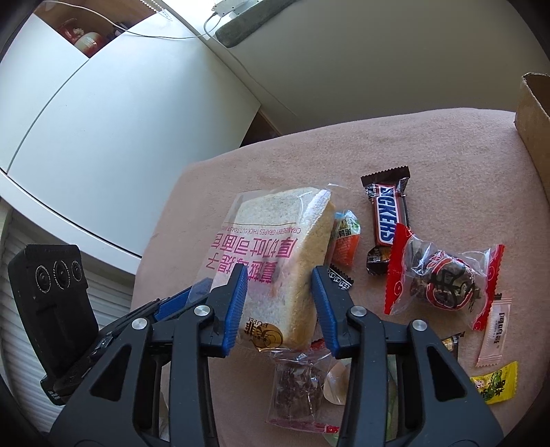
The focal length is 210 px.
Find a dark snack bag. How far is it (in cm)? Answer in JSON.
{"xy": [297, 388], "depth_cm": 9.8}
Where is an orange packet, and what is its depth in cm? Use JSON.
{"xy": [345, 242], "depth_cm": 14.7}
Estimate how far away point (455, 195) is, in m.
0.120
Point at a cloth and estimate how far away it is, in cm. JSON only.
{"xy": [447, 144], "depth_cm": 13.7}
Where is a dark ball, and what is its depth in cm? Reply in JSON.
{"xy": [443, 279], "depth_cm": 8.5}
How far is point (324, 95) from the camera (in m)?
0.566
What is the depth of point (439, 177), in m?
0.134
